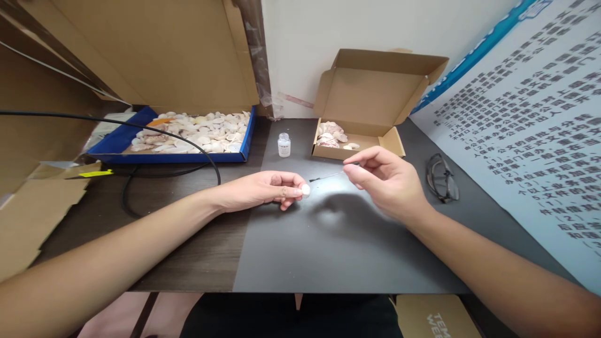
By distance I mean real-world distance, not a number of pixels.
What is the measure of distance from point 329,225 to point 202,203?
0.18 meters

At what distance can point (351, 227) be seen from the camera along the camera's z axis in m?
0.23

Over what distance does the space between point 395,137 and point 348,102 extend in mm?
144

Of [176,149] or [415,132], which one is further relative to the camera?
[415,132]

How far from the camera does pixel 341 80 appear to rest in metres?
0.29

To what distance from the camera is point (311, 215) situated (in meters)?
0.23

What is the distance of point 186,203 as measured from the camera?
174 mm

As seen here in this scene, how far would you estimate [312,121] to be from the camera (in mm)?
405

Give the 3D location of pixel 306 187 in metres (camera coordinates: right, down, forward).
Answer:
(0.014, 0.038, 0.205)

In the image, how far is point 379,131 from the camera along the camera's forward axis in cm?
35.8

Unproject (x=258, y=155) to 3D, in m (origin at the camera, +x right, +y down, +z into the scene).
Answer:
(-0.080, -0.035, 0.316)

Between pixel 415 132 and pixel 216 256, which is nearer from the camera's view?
pixel 216 256

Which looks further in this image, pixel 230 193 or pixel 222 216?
pixel 222 216

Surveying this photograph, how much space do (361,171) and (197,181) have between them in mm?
280

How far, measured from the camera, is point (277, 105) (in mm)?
355

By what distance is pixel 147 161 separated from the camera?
288mm

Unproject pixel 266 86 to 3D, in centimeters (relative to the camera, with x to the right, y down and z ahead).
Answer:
(-6.3, -23.1, 31.9)

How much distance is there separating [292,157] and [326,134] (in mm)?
99

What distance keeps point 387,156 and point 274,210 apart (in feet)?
0.61

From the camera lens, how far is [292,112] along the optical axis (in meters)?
0.39

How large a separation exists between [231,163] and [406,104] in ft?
1.27

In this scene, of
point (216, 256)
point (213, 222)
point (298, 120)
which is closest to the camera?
point (216, 256)

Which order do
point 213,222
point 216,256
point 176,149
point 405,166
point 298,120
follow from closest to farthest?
point 405,166 → point 216,256 → point 213,222 → point 176,149 → point 298,120
